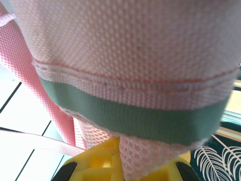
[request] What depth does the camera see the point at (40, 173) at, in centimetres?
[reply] Close to 32.2 cm.
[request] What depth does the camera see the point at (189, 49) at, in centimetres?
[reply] Close to 5.0 cm.
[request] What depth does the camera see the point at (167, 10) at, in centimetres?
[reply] Close to 4.8 cm.
